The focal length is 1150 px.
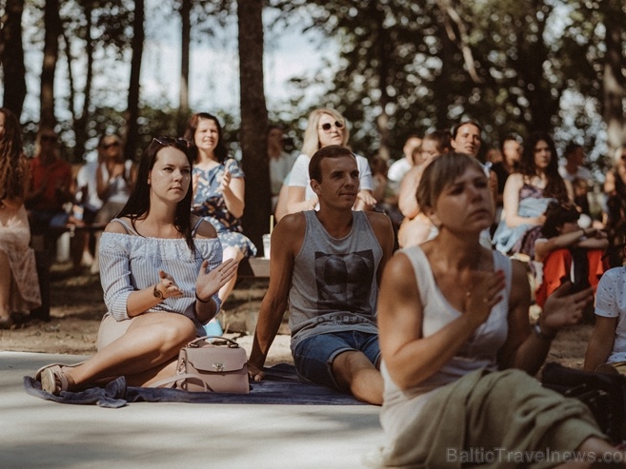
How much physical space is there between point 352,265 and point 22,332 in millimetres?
4657

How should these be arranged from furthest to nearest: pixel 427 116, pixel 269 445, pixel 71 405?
1. pixel 427 116
2. pixel 71 405
3. pixel 269 445

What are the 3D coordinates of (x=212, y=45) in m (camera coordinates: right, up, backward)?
(-2.75, 5.17, -31.24)

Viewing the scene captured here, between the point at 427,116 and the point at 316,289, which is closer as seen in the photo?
the point at 316,289

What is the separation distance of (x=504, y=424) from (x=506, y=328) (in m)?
0.52

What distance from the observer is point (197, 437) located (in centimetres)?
529

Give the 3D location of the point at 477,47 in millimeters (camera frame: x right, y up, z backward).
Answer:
(5707, 6499, -39714)

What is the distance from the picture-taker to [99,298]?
1344 cm

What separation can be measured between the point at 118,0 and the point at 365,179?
1763 centimetres

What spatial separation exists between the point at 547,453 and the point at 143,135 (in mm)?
27129

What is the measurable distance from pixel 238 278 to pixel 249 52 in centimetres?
389

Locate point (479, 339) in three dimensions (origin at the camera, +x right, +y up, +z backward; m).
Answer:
(0.64, -0.40, -4.37)

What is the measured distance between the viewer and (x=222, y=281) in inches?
248

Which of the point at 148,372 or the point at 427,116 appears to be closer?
the point at 148,372

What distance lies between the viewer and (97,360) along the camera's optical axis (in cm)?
630

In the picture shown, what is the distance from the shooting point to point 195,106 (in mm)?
32360

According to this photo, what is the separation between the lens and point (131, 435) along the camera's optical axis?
533 centimetres

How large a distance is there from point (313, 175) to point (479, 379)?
305cm

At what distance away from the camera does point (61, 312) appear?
12.1m

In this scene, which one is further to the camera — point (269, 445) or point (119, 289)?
point (119, 289)

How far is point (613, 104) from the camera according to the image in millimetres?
25468

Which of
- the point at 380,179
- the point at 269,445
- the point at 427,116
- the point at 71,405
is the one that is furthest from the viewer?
the point at 427,116

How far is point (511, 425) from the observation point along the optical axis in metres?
3.96
